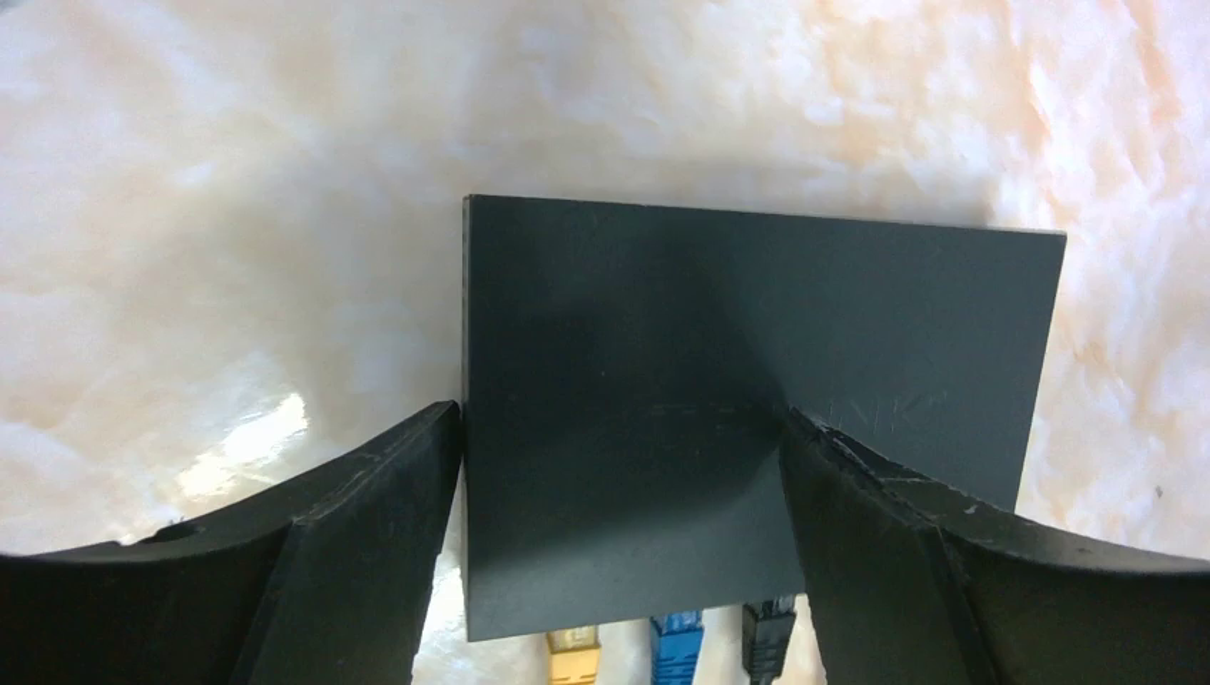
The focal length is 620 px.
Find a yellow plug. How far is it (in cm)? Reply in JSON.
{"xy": [572, 645], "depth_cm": 15.9}
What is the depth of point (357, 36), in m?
0.131
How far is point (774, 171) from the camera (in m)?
0.164
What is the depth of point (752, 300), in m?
0.142
